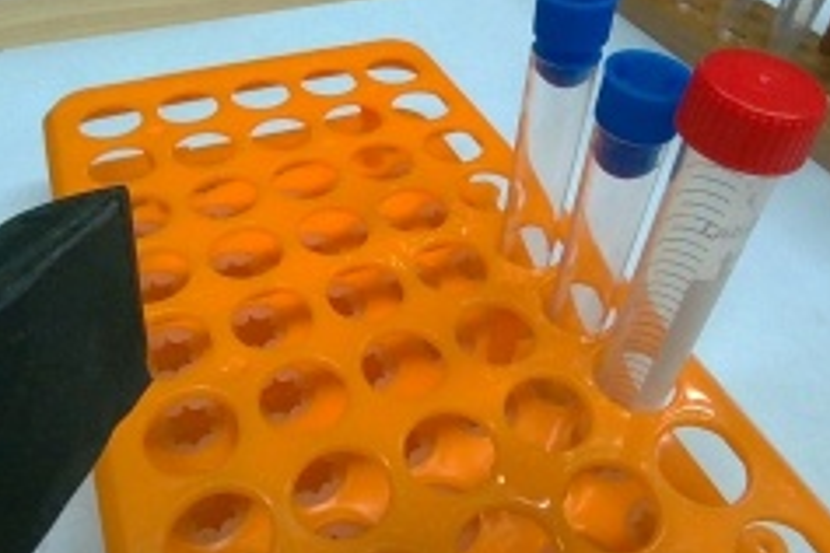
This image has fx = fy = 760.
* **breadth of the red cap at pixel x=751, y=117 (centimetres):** 1.9
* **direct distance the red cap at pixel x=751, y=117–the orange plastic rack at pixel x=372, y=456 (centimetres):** 9.2
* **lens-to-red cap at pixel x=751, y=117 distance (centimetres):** 11.2
